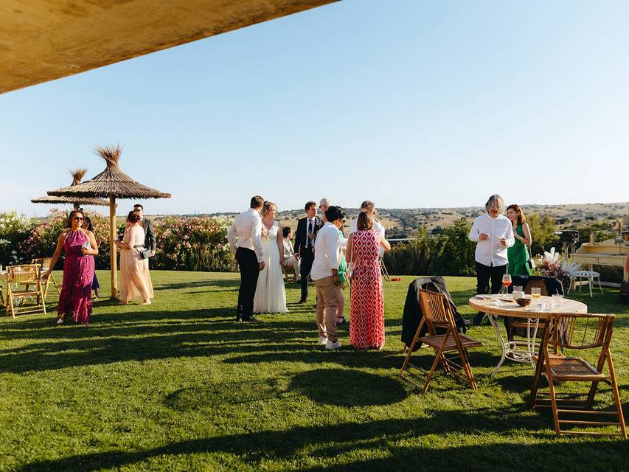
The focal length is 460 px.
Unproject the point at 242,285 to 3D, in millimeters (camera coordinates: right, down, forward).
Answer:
(-1289, 891, 8183)

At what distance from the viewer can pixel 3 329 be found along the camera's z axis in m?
8.01

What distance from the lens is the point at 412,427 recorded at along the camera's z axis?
12.8ft

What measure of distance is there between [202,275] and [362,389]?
41.5 ft

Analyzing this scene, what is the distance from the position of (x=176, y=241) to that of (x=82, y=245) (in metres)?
11.4

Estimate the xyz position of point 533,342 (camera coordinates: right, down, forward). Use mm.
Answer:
(2599, 1265, 5326)

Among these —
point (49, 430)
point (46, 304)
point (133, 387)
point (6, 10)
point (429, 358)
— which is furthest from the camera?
point (46, 304)

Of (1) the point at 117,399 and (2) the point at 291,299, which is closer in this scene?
(1) the point at 117,399

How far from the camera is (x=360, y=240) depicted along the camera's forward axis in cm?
620

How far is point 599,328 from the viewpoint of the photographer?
403 centimetres

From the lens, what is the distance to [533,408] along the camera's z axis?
425cm

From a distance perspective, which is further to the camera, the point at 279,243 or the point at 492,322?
the point at 279,243

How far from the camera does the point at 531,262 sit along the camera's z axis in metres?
9.01

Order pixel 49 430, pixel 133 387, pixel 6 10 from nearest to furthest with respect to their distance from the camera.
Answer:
pixel 6 10
pixel 49 430
pixel 133 387

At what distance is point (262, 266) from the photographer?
8.03 metres

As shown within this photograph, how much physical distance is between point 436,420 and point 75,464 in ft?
9.56

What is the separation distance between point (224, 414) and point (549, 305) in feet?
11.5

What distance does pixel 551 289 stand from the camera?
233 inches

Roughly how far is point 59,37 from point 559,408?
481 centimetres

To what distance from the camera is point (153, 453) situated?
3551 mm

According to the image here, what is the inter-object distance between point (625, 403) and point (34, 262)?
12.5 metres

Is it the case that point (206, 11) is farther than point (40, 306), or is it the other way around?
point (40, 306)

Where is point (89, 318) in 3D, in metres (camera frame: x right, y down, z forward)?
(-4.13, 1.51, 8.50)
